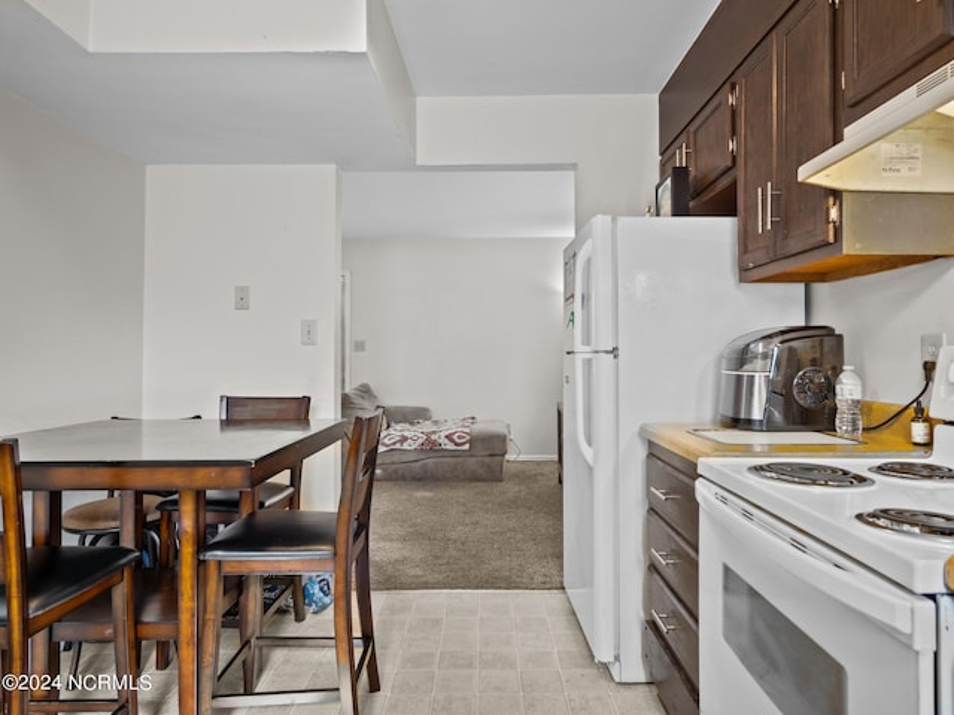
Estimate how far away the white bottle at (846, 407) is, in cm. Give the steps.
Edge pixels: (848, 365), (848, 439)
Physical span ≈ 21.4 cm
Span in the image = 439 − 365 = 74 px
Focal length ≈ 620 px
Distance = focal length × physical span ÷ span in the image = 620 × 21.4 ÷ 74 = 179.3 cm
